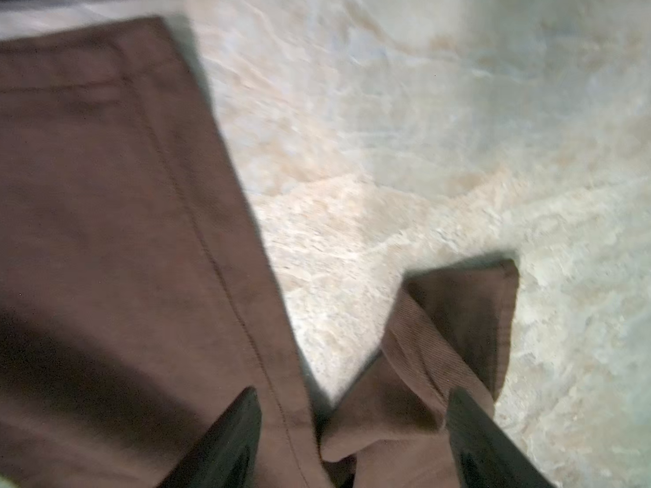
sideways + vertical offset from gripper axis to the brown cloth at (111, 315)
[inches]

left by 5.4; down by 1.1

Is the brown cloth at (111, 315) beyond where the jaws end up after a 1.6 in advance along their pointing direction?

Yes.

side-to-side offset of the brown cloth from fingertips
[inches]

left by 5.4

